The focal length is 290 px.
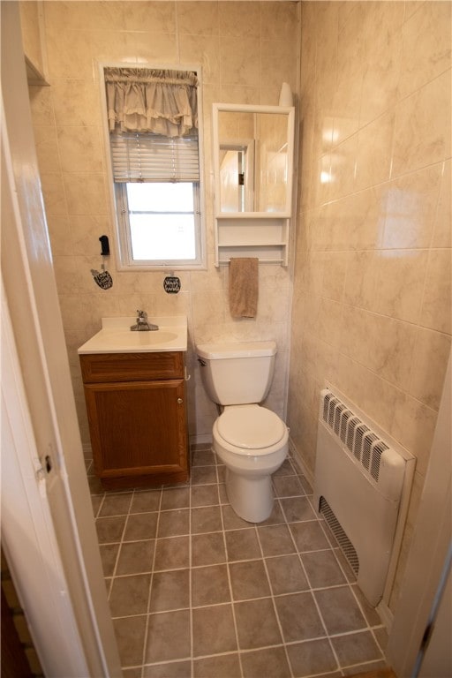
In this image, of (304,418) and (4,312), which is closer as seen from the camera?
(4,312)

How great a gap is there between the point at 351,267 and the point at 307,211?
0.58 meters

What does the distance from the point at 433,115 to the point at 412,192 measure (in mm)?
184

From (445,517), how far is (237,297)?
54.3 inches

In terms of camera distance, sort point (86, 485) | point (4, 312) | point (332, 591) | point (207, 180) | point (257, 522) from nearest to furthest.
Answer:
point (4, 312), point (86, 485), point (332, 591), point (257, 522), point (207, 180)

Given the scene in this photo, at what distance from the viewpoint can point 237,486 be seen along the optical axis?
1.46 m

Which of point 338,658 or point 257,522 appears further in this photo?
point 257,522

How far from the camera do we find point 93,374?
1.46 meters

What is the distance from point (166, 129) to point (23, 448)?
177cm

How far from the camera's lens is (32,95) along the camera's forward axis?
1494 millimetres

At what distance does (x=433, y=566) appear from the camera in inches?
28.4

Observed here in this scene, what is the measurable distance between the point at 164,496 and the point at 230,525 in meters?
0.42

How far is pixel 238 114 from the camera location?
159 centimetres

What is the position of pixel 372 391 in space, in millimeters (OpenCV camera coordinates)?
(545, 196, 1073)

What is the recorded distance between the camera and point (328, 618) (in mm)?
1060

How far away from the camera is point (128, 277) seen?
5.75ft

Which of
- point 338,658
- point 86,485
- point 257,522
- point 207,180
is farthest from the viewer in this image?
point 207,180

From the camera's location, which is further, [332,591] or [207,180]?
[207,180]

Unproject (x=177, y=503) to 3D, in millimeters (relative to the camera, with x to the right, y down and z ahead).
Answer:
(-267, 899, 1569)

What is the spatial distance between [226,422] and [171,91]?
5.90 feet

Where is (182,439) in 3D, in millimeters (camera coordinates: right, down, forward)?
(-240, 551, 1582)

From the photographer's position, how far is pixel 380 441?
0.99 meters

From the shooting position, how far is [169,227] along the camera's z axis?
183 centimetres
